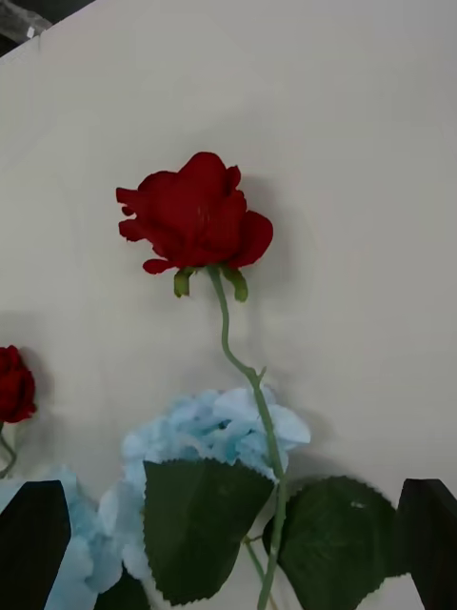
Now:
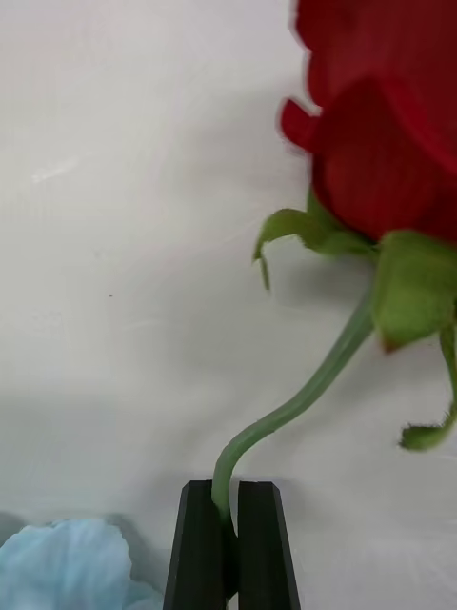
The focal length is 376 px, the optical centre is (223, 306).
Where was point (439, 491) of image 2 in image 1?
[354, 345]
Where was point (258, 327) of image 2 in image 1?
[263, 289]
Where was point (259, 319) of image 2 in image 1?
[263, 286]
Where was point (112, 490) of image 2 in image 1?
[221, 367]
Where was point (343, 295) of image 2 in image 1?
[294, 269]
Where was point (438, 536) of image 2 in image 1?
[357, 365]
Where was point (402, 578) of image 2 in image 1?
[346, 385]
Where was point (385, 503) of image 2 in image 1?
[331, 354]
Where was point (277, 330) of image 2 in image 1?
[271, 289]
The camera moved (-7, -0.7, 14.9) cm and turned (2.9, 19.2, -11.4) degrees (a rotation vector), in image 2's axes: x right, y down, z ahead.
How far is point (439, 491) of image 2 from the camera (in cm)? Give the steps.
In image 1: (354, 345)
Lens distortion: small
Corrected for the turn = (354, 345) rotated by (-2.9, -19.2, 11.4) degrees = (213, 374)
Parallax in x = 213 - 439 = -226 px
Pixels from centre = 213 - 223 = -10 px
Depth = (focal length × move right - pixels from centre × move ahead) / parallax = (376 × (-7) - (-10) × 14.9) / (-226) = (-2632 - (-149)) / (-226) = -2483 / (-226) = 11.0 cm
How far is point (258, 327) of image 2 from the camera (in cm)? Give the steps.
In image 1: (263, 289)
Lens distortion: small
Corrected for the turn = (263, 289) rotated by (-2.9, -19.2, 11.4) degrees = (137, 304)
Parallax in x = 137 - 258 = -121 px
Pixels from centre = 137 - 223 = -86 px
Depth = (focal length × move right - pixels from centre × move ahead) / parallax = (376 × (-7) - (-86) × 14.9) / (-121) = (-2632 - (-1281.4)) / (-121) = -1350.6 / (-121) = 11.2 cm
